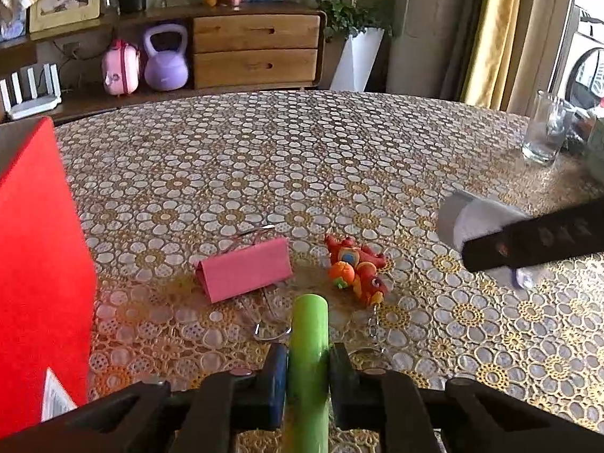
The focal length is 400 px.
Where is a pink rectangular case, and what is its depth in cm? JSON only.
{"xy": [247, 269], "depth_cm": 21.6}
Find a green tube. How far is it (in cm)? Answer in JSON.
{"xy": [308, 377], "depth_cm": 13.2}
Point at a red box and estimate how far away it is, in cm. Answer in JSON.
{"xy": [7, 286], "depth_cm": 10.4}
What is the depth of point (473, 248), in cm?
16.0
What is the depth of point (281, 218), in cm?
28.4
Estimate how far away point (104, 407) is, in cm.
8.1
